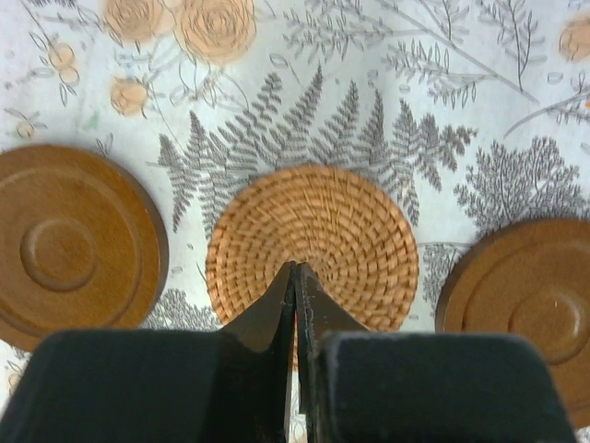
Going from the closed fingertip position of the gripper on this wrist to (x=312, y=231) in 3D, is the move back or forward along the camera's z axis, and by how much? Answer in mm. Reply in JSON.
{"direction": "forward", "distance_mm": 29}

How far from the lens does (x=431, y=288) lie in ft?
0.608

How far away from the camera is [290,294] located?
106mm

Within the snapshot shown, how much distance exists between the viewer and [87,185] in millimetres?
175

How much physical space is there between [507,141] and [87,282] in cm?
22.2

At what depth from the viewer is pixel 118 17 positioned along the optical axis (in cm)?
17.5

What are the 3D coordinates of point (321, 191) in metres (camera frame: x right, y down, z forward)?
(0.011, -0.017, 0.177)

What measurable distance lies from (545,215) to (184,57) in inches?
7.70

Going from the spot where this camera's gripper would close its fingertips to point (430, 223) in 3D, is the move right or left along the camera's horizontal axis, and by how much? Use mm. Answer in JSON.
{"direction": "right", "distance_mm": 67}

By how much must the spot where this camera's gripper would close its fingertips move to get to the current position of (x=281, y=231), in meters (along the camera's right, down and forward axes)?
(-0.008, -0.016, 0.030)

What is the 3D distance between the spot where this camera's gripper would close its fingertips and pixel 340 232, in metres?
0.039

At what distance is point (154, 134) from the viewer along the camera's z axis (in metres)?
0.181

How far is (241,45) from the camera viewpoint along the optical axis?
0.572 ft

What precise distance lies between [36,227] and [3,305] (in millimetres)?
45

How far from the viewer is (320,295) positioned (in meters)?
0.104

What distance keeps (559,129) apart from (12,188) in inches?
10.65

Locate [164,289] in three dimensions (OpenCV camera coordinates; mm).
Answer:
(-71, 34, 191)

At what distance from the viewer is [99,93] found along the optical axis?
18.0 cm

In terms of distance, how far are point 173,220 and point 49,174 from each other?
2.48 inches

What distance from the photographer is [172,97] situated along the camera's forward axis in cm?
17.9

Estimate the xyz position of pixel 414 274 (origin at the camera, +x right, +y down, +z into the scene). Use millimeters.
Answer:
(58, 24, 180)

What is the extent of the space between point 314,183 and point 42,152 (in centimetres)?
13.2
